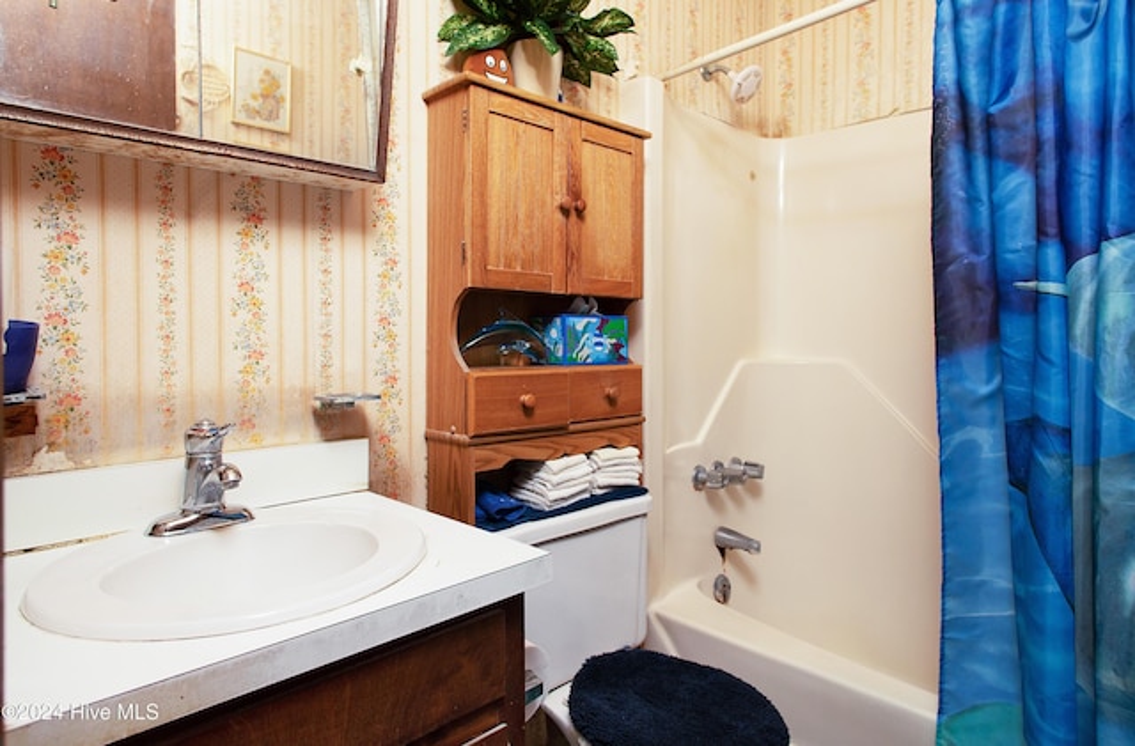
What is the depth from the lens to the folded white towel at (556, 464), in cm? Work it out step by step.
Edge pixels: (526, 469), (587, 456)
Real size across the line of sight ≈ 13.2 cm
Size in the image = sqrt((587 - 526)^2 + (469 - 456)^2) = 62 px
Focal length ≈ 700 px
Distance = focal length * real size / size in the image = 700 * 13.2 / 62 = 149.0 cm
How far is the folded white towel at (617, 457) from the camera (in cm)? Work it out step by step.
Edge pixels: (588, 457), (640, 454)
Real size across the line of sight ≈ 11.9 cm
Size in the image = sqrt((640 - 588)^2 + (457 - 454)^2) = 52 px
Distance = focal length * real size / size in the image = 700 * 11.9 / 52 = 160.2 cm
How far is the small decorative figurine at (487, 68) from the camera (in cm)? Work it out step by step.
Edge pixels: (462, 64), (513, 78)
Real size across the line of sight ≈ 11.0 cm
Size in the image = sqrt((513 - 462)^2 + (78 - 64)^2) = 53 px
Distance = focal length * real size / size in the image = 700 * 11.0 / 53 = 145.3 cm
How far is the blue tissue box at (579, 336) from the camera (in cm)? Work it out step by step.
Edge pixels: (542, 339), (628, 338)
Real size across the line of sight ≈ 19.7 cm
Size in the image = sqrt((628 - 542)^2 + (339 - 338)^2) = 86 px
Distance = focal length * real size / size in the image = 700 * 19.7 / 86 = 160.3 cm
